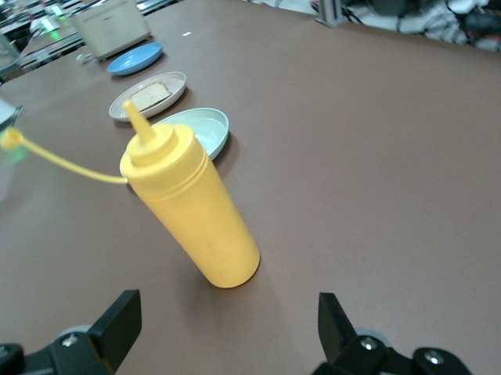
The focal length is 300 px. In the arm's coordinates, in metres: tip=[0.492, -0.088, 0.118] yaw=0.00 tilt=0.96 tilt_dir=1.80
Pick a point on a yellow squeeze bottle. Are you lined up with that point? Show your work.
Yellow squeeze bottle: pixel (166, 164)
Spot straight below the gripper: (285, 365)
Error right in the picture ≈ -0.036 m
Error up in the picture ≈ 0.082 m
Picture right, in the arm's axes = (cos(yaw), sin(yaw)) = (cos(0.00), sin(0.00)) = (1.000, 0.000)
Picture up, in the arm's axes = (-sin(yaw), cos(yaw)) = (0.000, 1.000)
Move = error right × picture right + error up × picture up = -0.036 × (1.000, 0.000) + 0.082 × (0.000, 1.000) = (-0.036, 0.082) m
Goal = tip + move = (0.492, -0.088) + (-0.036, 0.082) = (0.456, -0.006) m
Distance to move = √((-0.036)² + 0.082²) = 0.090 m
Lined up (within 0.02 m)? 0.090 ≥ 0.02, so no
